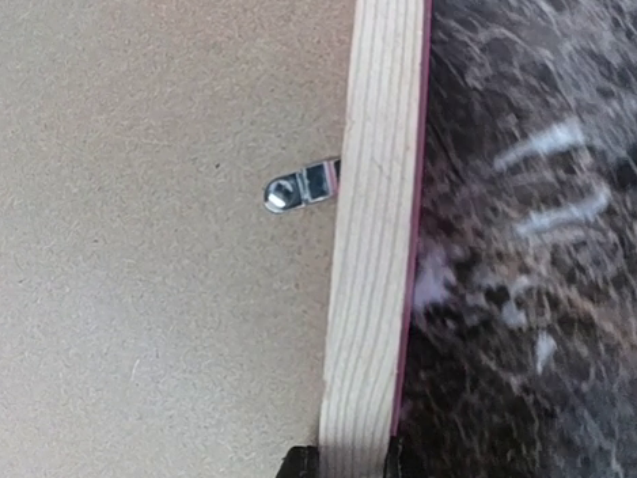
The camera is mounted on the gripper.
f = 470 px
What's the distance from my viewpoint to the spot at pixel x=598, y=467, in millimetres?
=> 91
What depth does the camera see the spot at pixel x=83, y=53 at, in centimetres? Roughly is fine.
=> 12
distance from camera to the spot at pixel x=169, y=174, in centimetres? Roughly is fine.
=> 11
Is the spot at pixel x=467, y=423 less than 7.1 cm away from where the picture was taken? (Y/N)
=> N
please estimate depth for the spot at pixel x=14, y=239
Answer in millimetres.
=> 124
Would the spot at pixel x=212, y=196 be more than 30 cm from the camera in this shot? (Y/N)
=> N
